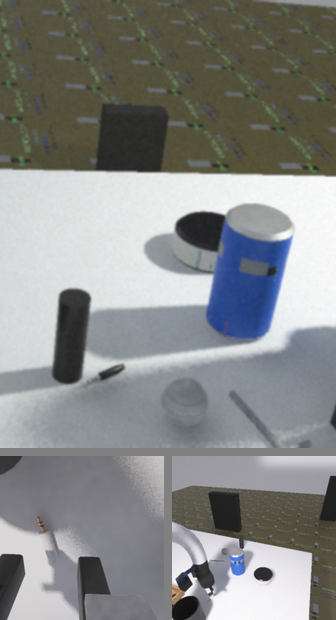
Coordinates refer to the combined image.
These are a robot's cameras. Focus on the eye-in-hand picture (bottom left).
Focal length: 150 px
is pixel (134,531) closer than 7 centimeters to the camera Nope.
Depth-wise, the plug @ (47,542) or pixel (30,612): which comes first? The plug @ (47,542).
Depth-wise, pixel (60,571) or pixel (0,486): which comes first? Pixel (0,486).
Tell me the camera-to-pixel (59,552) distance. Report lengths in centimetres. ~13.9 centimeters.
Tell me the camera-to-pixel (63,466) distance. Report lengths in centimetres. ~10.6 centimeters.
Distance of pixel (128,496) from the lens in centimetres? ~12.0 centimeters.
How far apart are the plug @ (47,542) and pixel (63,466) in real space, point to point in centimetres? ~6.1 centimeters.
